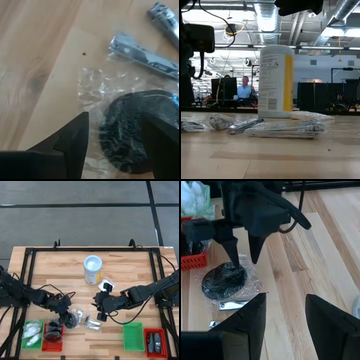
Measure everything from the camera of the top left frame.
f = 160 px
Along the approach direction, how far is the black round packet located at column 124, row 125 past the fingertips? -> Roughly 0.031 meters.
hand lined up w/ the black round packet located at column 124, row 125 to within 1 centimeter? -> No.
